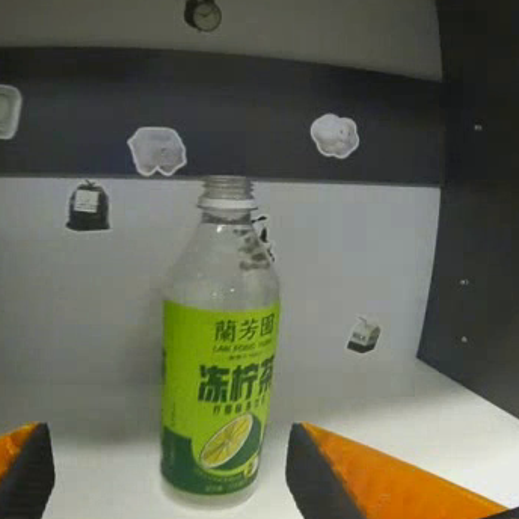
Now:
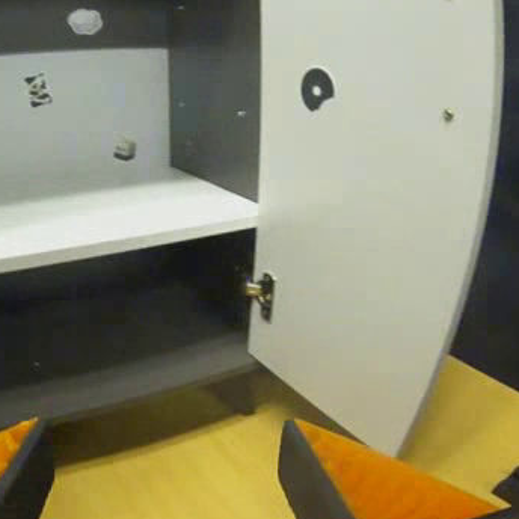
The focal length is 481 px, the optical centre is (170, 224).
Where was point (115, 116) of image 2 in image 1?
[357, 287]
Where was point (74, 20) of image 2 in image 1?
[320, 132]
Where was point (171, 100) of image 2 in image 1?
[438, 268]
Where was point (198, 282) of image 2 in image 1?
out of view
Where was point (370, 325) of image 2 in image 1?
out of view
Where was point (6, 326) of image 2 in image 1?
out of view
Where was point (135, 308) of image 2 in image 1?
out of view
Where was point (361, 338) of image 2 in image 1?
out of view
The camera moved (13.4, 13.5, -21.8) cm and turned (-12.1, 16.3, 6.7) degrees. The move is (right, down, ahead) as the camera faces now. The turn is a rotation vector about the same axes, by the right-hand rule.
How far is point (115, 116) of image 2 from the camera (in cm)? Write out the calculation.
Same point in image 1: (357, 287)
Lens distortion: too large to triangulate
Estimated depth ≈ 68.6 cm
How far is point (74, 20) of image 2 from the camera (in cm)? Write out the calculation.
Same point in image 1: (320, 132)
Lens distortion: too large to triangulate
Estimated depth ≈ 61.2 cm
